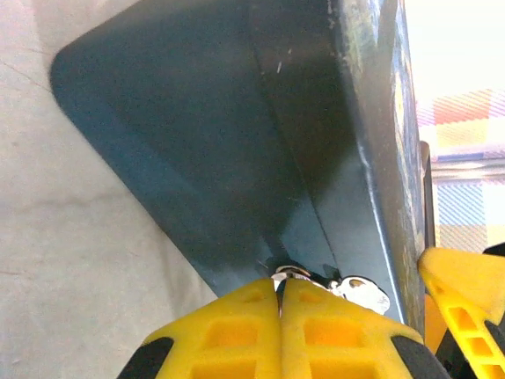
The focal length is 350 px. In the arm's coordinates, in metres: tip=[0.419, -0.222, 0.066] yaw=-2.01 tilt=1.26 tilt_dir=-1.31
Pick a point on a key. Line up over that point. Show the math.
Key: pixel (361, 291)
Spot straight below the gripper: (148, 291)
Offset right in the picture ≈ 0.013 m
Offset up in the picture ≈ 0.001 m
Picture right, in the arm's axes = (cos(yaw), sin(yaw)) = (cos(-2.01), sin(-2.01)) = (-0.425, -0.905)
Picture up, in the arm's axes = (-sin(yaw), cos(yaw)) = (0.905, -0.425)
Move = offset right · picture right + offset up · picture up = 0.013 · (-0.425, -0.905) + 0.001 · (0.905, -0.425) = (-0.005, -0.012) m
Goal = tip + move = (0.419, -0.222) + (-0.005, -0.012) = (0.414, -0.234) m
Distance to move = √((-0.005)² + (-0.012)²) = 0.013 m
Lined up before moving (within 0.02 m)? 0.013 < 0.02, so yes
